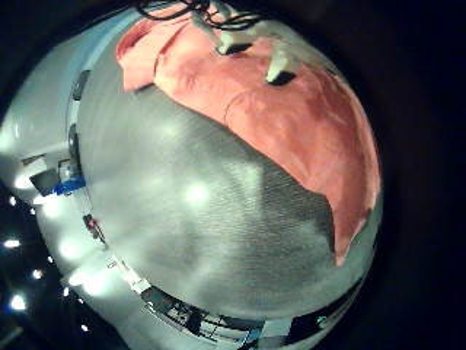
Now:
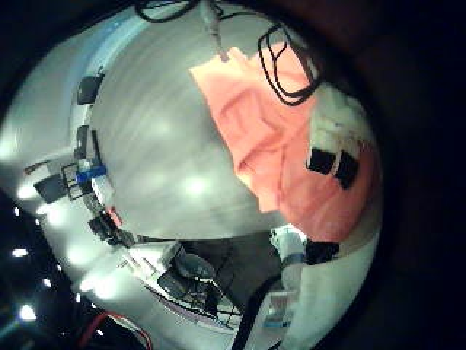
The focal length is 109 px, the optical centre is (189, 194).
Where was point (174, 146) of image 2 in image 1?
[124, 190]
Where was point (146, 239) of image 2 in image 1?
hidden
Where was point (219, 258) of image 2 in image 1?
hidden
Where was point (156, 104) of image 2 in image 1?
[108, 111]
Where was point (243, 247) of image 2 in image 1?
hidden
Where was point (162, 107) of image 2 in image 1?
[112, 117]
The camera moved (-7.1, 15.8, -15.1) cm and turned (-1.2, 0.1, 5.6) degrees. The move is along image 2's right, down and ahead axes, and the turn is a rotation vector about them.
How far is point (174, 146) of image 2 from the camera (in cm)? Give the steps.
Match in image 1: (124, 190)
Lens distortion: too large to triangulate
Depth by eye ≈ 33.7 cm
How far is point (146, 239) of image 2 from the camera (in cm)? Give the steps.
Match in image 1: hidden, so can't triangulate
Depth by eye ≈ 239.9 cm
